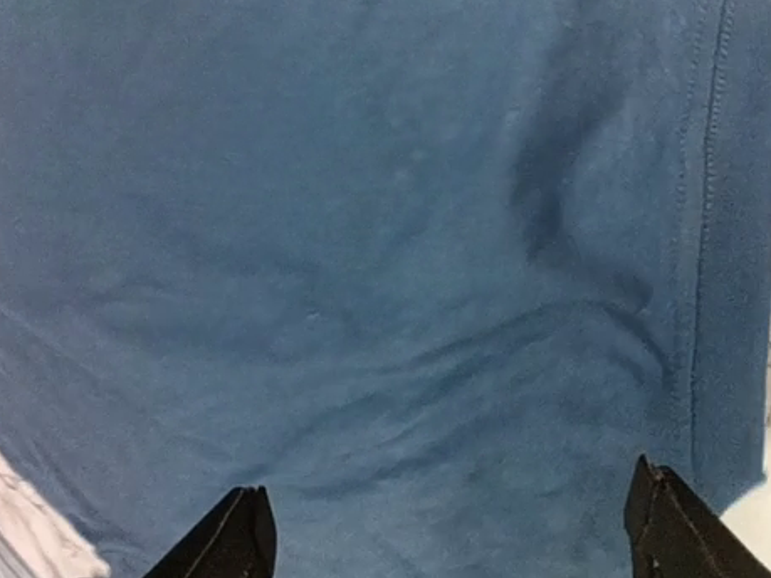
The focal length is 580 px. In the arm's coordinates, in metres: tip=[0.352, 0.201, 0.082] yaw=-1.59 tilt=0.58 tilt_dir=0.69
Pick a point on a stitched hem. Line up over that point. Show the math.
Stitched hem: at (714, 162)
Where the gripper would land: (534, 396)
Offset right in the picture ~ 0.050 m
Offset up in the picture ~ 0.066 m
Picture right, in the arm's axes = (cos(yaw), sin(yaw)) = (cos(-1.59), sin(-1.59)) = (-0.019, -1.000)
Picture up, in the arm's axes = (-sin(yaw), cos(yaw)) = (1.000, -0.019)
Move = offset right * picture right + offset up * picture up = 0.050 * (-0.019, -1.000) + 0.066 * (1.000, -0.019) = (0.065, -0.051) m
Goal = tip + move = (0.352, 0.201) + (0.065, -0.051) = (0.417, 0.150) m
Distance to move = sqrt(0.065**2 + (-0.051)**2) = 0.083 m
Lined up before moving (within 0.02 m)? 0.083 >= 0.02, so no
